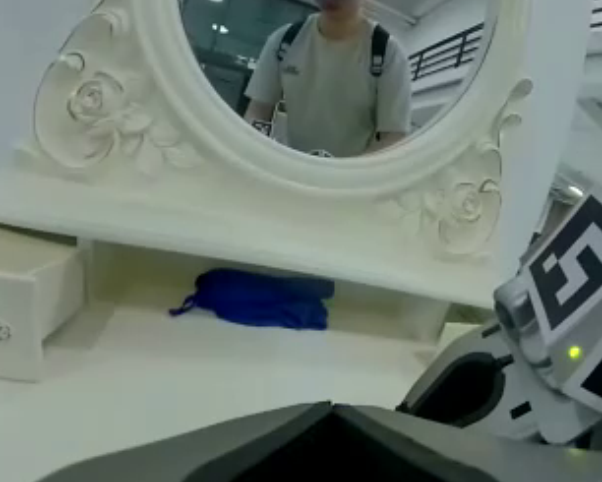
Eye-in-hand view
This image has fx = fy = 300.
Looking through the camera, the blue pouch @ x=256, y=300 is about 13 in away.
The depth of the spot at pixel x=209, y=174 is 13 in.
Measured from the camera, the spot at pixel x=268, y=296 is 13 in away.
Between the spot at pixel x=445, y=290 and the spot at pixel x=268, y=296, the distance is 8 in.
